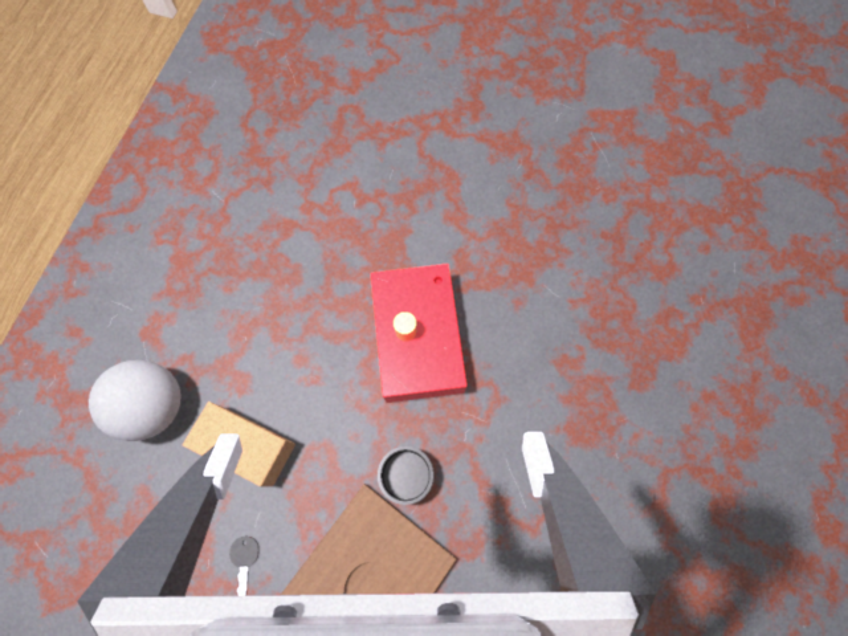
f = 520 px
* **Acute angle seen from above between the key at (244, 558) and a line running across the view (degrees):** 79°
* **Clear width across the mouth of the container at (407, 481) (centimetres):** 4 centimeters
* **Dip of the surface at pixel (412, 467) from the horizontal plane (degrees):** 0°
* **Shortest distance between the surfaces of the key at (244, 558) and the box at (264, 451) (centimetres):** 4 centimeters
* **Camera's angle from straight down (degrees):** 18°
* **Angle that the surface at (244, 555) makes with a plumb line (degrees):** 90°
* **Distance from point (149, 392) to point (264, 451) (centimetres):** 11 centimeters
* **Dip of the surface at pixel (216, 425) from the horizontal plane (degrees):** 0°
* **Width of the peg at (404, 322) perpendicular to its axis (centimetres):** 2 centimeters
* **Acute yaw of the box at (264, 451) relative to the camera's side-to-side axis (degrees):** 25°
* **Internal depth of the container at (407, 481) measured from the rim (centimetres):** 2 centimeters
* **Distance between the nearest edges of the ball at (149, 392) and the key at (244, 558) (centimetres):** 11 centimeters
